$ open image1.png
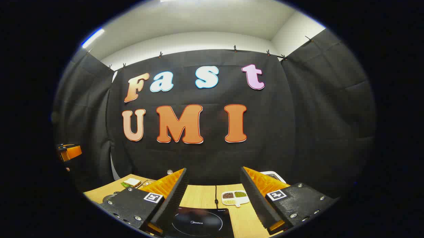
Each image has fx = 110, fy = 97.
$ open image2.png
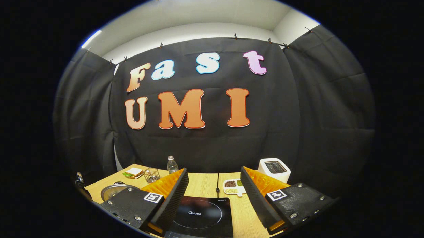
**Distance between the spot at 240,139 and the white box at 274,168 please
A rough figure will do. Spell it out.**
thirty-eight centimetres

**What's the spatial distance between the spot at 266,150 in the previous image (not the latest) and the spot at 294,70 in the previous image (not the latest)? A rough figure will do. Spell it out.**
ninety-one centimetres

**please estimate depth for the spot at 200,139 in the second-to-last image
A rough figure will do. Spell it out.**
seventy-seven centimetres

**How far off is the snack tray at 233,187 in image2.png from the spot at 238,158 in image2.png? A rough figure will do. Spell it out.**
twenty-nine centimetres

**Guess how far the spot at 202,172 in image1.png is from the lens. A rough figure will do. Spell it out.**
seventy-four centimetres

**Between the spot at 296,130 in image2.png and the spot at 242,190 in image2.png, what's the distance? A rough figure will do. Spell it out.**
sixty-seven centimetres

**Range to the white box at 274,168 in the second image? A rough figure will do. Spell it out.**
thirty-nine centimetres

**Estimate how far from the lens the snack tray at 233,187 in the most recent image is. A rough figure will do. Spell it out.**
forty-eight centimetres

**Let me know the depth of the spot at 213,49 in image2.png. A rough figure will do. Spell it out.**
seventy-eight centimetres

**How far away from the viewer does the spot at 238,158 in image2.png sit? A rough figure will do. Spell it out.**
seventy-five centimetres

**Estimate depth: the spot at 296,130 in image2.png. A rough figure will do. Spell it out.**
seventy centimetres

